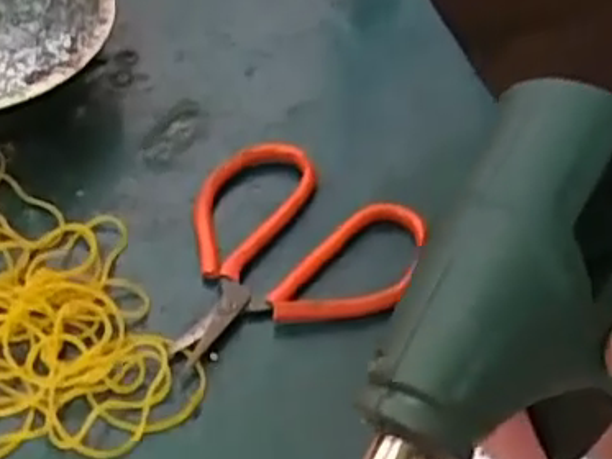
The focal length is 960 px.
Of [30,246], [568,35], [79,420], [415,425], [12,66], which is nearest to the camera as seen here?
[415,425]

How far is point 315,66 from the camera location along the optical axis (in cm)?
44.5

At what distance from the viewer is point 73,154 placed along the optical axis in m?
0.408

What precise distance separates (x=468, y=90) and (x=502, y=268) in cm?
25.8

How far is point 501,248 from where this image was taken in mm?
204

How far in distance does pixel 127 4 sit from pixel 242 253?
0.158m

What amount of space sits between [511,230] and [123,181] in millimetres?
231

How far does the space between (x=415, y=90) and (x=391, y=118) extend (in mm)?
19

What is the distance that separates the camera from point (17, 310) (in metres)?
0.339

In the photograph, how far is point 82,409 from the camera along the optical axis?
0.330 m

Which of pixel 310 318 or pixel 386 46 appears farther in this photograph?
pixel 386 46

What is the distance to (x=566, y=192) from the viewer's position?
0.206 meters

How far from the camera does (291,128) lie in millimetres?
425

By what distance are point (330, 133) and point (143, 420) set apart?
16.3 cm

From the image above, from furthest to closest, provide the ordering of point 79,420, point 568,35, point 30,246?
point 568,35, point 30,246, point 79,420

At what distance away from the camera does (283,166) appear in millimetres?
407

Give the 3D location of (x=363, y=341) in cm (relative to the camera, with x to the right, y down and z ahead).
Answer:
(2.1, 4.2, 36.1)

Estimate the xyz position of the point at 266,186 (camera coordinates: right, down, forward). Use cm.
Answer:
(-1.7, -1.8, 40.4)

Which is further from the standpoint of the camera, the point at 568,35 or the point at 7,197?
the point at 568,35

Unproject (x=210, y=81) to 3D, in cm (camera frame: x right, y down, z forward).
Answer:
(-4.3, -6.7, 43.7)

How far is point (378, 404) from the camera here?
199 millimetres

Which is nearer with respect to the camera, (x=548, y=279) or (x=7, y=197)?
(x=548, y=279)

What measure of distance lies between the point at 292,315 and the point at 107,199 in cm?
9.7
